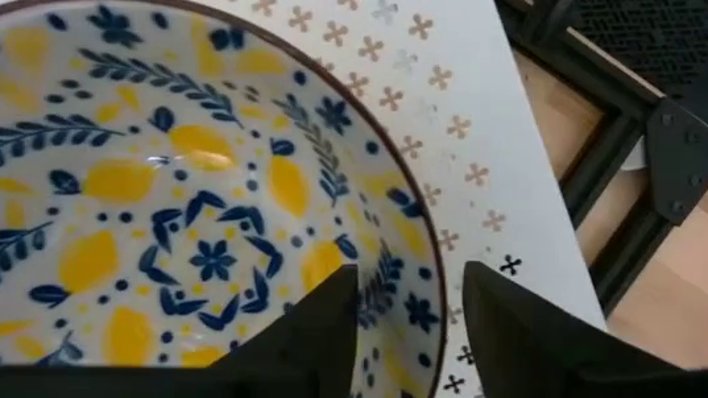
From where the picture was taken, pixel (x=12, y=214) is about 13.3 centimetres away.
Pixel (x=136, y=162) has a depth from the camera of 14.1 centimetres.
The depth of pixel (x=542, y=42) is 26.1 centimetres.
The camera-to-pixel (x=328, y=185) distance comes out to 12.9 centimetres.
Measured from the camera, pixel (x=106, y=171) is 14.0 centimetres away.
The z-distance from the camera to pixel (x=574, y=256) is 13.8 centimetres.
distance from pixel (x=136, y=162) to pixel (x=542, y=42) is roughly 23.8 centimetres
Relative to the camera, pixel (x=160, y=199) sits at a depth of 14.4 centimetres.
